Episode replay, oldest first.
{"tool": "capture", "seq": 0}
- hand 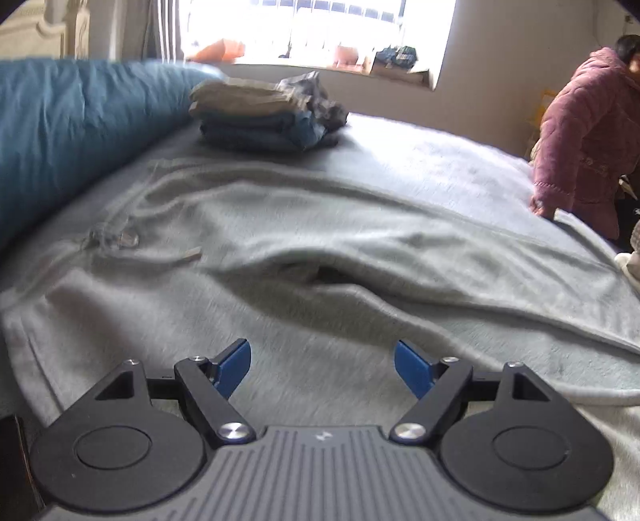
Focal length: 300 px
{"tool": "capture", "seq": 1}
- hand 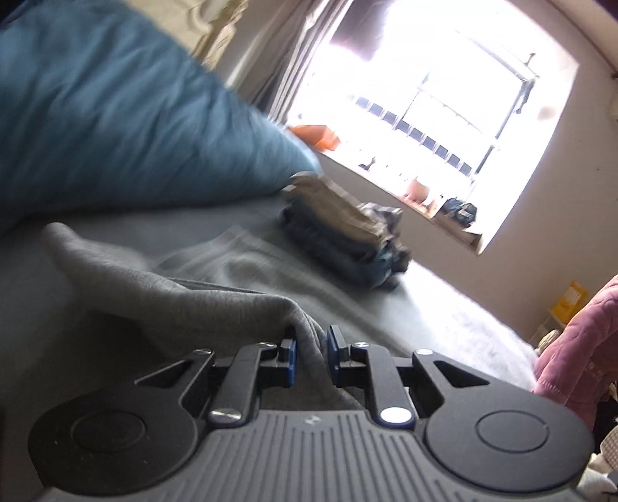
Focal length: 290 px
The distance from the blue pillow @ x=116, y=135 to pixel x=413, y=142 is 223.2 cm.
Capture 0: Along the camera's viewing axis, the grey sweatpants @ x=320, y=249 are 26.8 cm out.
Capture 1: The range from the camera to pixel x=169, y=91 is 33.5 cm.
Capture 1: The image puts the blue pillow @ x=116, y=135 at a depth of 25.7 cm.
